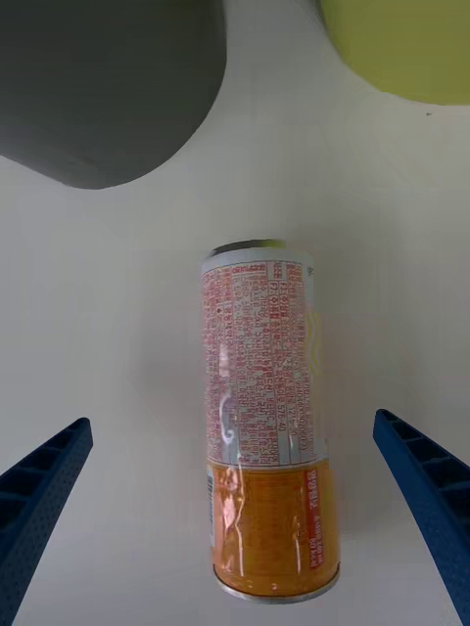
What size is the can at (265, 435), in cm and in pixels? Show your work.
Actual size ≈ 13.1 cm
Edges: (250, 241), (279, 602)
Apparent size = √((279 − 250)² + (602 − 241)²) = 362 px
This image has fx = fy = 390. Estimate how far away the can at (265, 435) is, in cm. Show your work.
Depth = focal length × actual size / apparent size = 390 × 13.1 / 362 = 14.1 cm
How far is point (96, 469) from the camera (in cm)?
21.7
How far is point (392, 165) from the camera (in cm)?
18.9
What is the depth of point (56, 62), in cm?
14.4
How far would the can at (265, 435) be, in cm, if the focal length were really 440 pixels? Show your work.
Depth = focal length × actual size / apparent size = 440 × 13.1 / 362 = 15.9 cm
